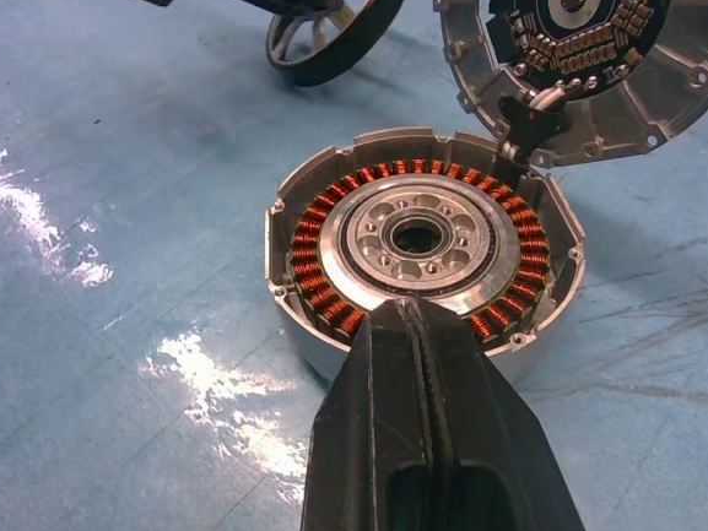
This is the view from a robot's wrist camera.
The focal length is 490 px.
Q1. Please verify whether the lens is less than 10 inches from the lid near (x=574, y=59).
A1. Yes.

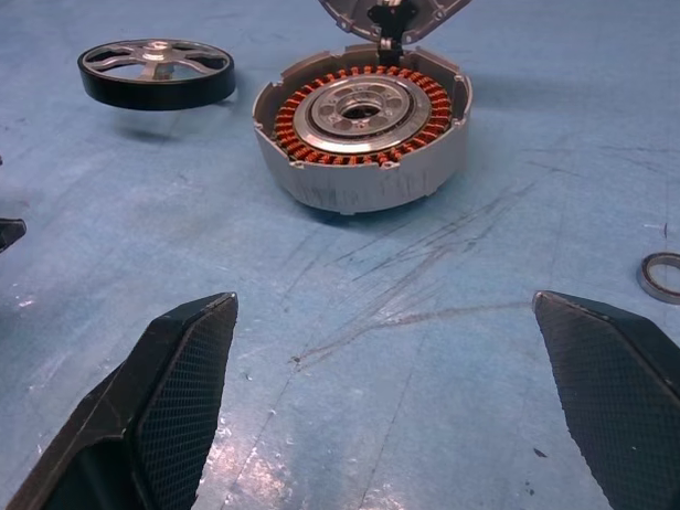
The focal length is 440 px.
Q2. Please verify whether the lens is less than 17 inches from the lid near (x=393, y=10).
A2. Yes.

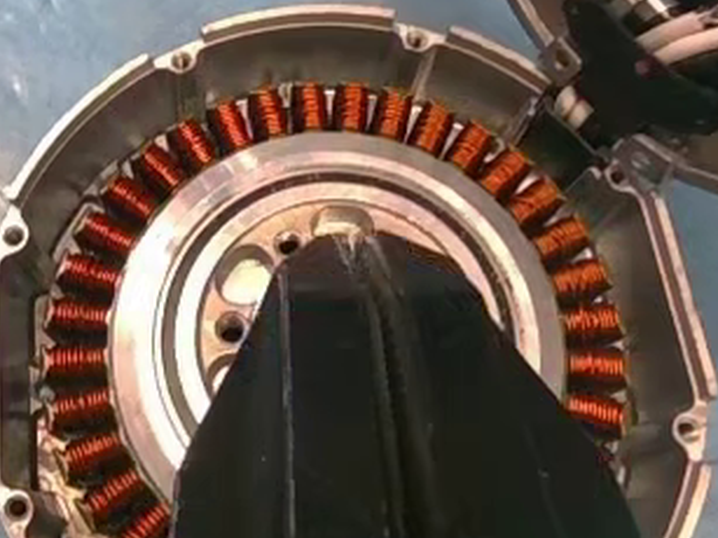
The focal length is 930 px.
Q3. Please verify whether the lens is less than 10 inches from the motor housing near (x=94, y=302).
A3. Yes.

